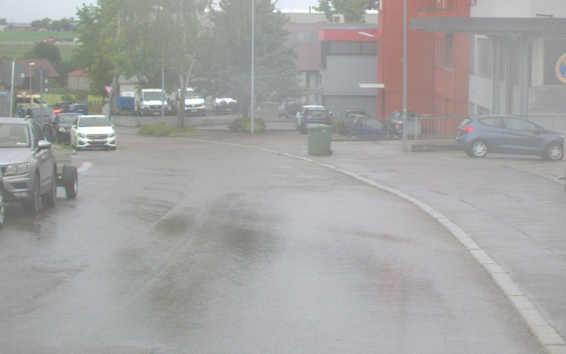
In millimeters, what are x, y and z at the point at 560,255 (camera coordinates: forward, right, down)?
(18373, 2993, 842)

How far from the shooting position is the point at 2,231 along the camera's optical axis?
926 inches

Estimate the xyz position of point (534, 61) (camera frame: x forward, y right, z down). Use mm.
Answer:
(73784, 10903, -4979)

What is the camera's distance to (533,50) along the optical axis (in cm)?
7374

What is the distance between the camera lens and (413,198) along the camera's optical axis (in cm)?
3115

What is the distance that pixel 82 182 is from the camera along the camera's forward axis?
1370 inches

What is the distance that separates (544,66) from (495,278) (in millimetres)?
54908

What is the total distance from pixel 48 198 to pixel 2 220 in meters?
3.45

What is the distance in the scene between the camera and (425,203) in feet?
96.4

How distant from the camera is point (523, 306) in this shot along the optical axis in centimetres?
1385

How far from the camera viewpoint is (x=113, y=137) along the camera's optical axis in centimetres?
7587

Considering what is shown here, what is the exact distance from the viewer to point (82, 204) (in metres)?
30.6

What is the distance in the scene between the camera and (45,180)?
2813 cm

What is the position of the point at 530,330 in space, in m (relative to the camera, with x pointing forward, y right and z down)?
(12.56, 1.82, 1.12)
